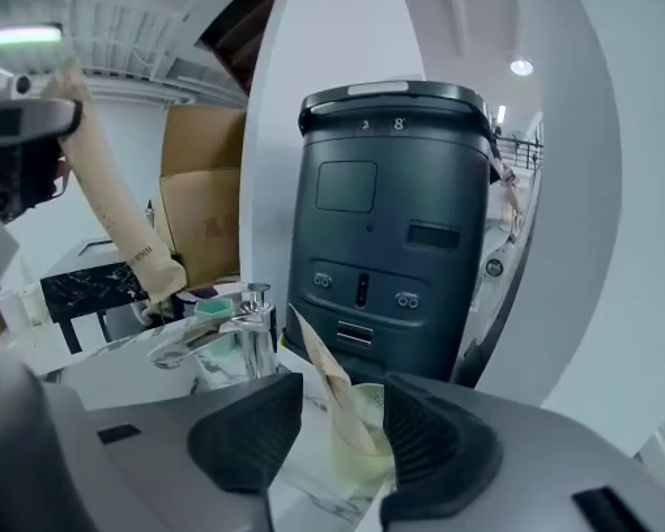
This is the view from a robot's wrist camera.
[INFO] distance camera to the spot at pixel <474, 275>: 44.6 cm
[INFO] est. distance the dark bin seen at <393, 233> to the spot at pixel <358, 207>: 11.1 cm
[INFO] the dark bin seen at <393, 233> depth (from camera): 45.7 cm
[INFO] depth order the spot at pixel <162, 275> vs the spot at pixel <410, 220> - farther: the spot at pixel <162, 275>
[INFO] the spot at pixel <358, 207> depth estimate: 48.3 cm
